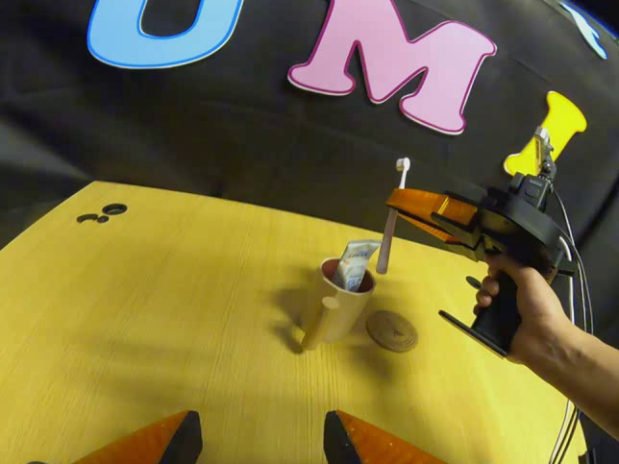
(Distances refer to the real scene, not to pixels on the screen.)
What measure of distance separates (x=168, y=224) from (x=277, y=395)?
412mm

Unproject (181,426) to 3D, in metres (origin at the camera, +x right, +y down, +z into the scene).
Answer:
(-0.057, 0.099, 0.104)

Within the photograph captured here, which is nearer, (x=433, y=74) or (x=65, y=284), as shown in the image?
(x=65, y=284)

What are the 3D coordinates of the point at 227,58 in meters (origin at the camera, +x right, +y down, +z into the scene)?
(-0.126, -0.359, 0.453)

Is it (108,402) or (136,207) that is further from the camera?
(136,207)

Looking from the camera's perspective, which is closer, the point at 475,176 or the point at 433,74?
the point at 433,74

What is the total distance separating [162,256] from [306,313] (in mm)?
256

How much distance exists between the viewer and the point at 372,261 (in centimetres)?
61.9

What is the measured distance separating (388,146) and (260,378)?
20.57 inches

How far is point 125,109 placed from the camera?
1.618 feet

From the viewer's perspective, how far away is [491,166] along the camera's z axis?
59.6 centimetres

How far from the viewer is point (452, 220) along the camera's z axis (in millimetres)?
254

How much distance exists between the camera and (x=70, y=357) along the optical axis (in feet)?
0.806

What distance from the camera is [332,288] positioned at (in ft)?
1.154

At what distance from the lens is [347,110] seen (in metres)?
0.539

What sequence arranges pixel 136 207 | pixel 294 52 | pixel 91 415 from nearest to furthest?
pixel 91 415 < pixel 294 52 < pixel 136 207

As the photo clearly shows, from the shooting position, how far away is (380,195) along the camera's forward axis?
671 millimetres

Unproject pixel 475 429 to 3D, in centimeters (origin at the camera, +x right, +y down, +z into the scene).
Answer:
(25.6, 29.8, 30.6)

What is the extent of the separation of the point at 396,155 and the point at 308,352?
46.3 centimetres

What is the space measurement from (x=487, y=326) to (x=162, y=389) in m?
0.335

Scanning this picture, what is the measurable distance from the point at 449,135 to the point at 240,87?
411mm

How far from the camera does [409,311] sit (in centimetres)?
51.0

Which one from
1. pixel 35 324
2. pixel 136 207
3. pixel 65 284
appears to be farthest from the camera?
pixel 136 207
